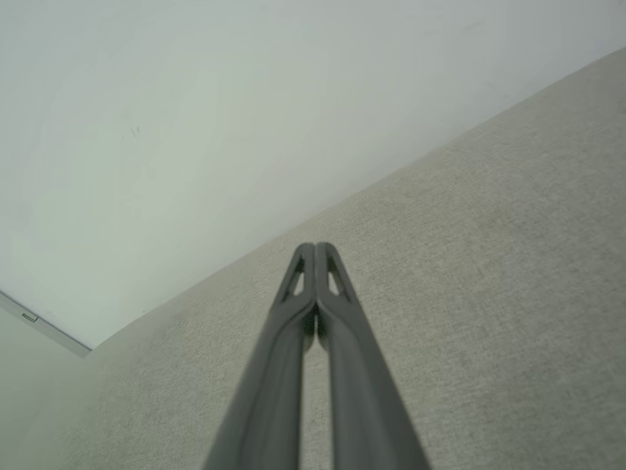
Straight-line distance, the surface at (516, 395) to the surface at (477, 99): 0.521 metres.
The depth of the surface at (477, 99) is 0.546 metres.
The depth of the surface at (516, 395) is 0.160 metres.
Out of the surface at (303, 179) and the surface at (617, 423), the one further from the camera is the surface at (303, 179).
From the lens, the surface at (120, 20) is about 0.500 metres away.
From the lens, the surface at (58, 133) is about 0.605 metres away.
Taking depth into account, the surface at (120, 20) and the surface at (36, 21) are 0.147 metres apart.
